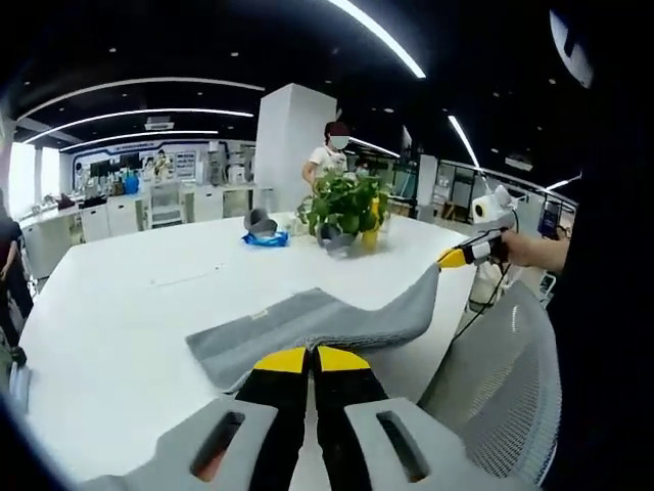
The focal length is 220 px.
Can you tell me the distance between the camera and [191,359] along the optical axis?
27.8 centimetres

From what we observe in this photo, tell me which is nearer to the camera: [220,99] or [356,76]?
[356,76]

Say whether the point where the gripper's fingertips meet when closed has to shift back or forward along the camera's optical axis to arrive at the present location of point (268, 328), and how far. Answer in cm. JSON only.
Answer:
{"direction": "forward", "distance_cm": 25.3}

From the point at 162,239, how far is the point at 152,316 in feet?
1.79

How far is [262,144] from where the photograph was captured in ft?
12.04

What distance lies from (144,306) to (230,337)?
0.803 feet

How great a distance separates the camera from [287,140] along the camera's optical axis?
317.0cm

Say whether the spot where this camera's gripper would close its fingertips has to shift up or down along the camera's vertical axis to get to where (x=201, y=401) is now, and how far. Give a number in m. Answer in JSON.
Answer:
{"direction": "down", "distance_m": 0.160}

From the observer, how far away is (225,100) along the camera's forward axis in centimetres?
368.2

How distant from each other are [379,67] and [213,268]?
10.948 feet

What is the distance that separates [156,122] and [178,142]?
1028 millimetres

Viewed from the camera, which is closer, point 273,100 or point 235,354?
point 235,354

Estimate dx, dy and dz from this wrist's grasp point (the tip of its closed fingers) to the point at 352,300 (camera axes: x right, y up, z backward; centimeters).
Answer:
(8.4, -7.5, -39.3)

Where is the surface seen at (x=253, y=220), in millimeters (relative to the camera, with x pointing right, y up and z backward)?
(-266, 117, -859)

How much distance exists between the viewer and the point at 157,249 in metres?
0.65

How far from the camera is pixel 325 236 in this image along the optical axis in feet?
2.84

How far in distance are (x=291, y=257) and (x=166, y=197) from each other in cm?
247.5

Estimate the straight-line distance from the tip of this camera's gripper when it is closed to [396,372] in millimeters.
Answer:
275

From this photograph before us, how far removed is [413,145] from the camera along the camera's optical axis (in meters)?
1.85

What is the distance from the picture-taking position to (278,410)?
0.06 metres

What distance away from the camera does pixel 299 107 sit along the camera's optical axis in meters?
3.09

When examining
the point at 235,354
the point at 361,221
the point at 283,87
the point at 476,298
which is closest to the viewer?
the point at 235,354

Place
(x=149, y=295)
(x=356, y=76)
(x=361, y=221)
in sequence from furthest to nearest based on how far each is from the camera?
(x=356, y=76) > (x=361, y=221) > (x=149, y=295)

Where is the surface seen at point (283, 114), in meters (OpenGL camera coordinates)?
(-0.590, 2.262, -3.098)

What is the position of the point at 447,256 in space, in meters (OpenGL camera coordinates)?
(0.214, -0.012, -0.316)

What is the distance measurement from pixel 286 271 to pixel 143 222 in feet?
8.52

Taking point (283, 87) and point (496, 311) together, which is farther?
point (283, 87)
